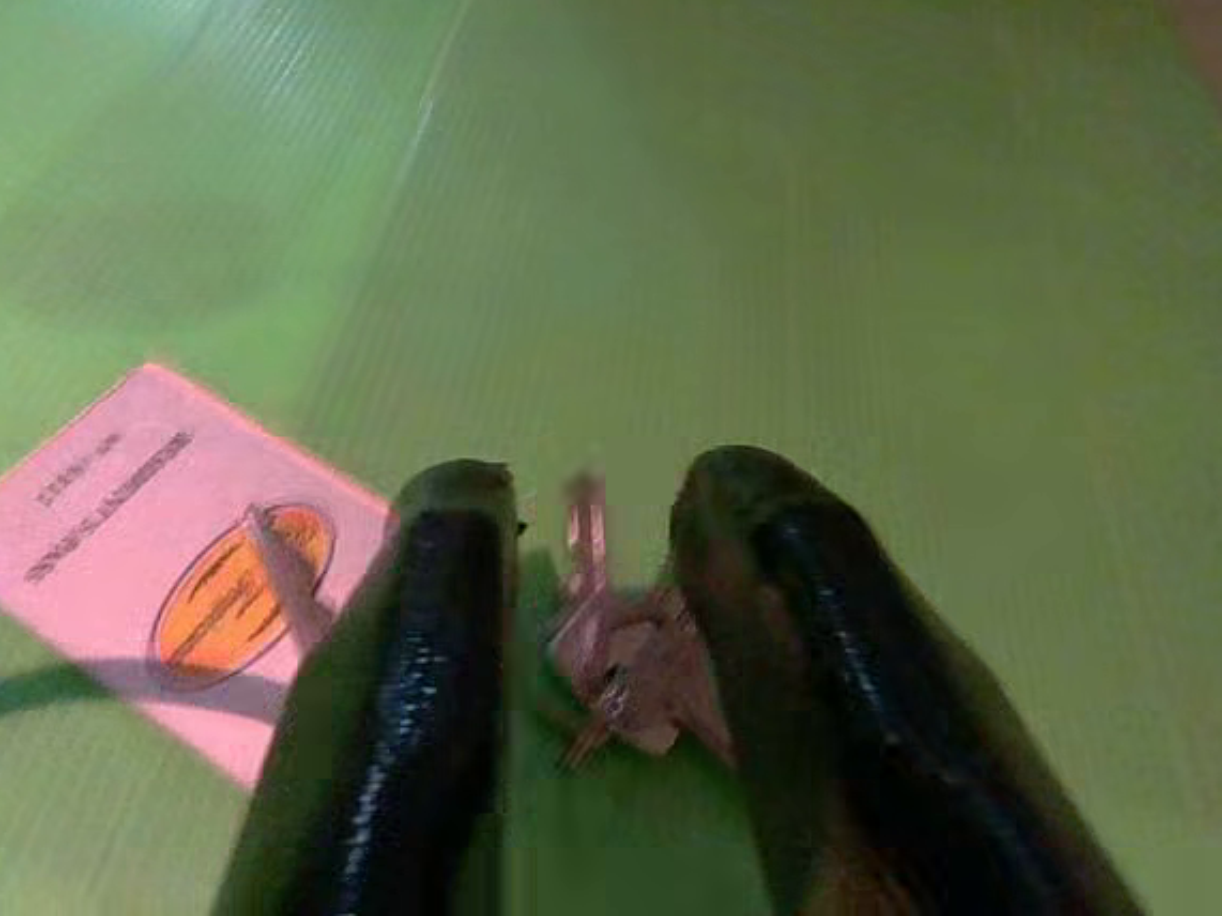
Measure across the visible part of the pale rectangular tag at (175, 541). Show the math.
True size ≈ 5.4 cm
Edge pixels: (83, 669), (261, 425)
Size in pixels = √((261 − 83)² + (669 − 425)²) = 302 px
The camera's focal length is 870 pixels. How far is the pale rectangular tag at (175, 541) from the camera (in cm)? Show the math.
Depth = focal length × true size ÷ size in pixels = 870 × 5.4 ÷ 302 = 15.6 cm
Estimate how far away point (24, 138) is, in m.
0.213
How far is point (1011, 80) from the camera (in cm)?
31.6
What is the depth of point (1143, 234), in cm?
27.3
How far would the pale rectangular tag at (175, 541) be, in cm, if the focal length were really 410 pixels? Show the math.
Depth = focal length × true size ÷ size in pixels = 410 × 5.4 ÷ 302 = 7.3 cm
